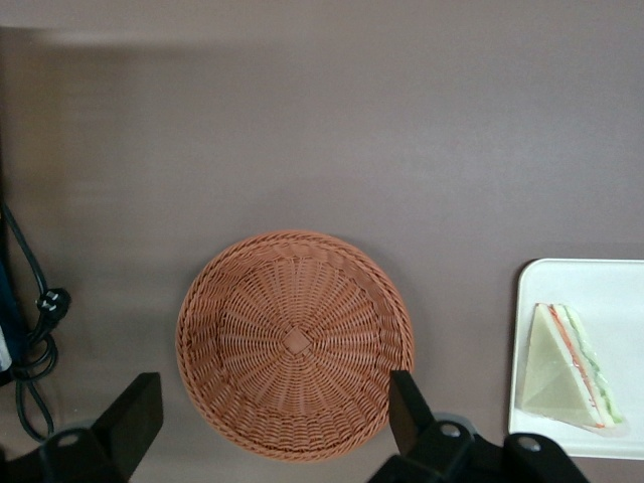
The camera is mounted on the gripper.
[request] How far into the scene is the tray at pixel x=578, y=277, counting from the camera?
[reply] 0.497 meters
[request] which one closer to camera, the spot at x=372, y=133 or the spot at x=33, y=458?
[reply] The spot at x=33, y=458
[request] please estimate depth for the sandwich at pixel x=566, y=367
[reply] 0.450 meters
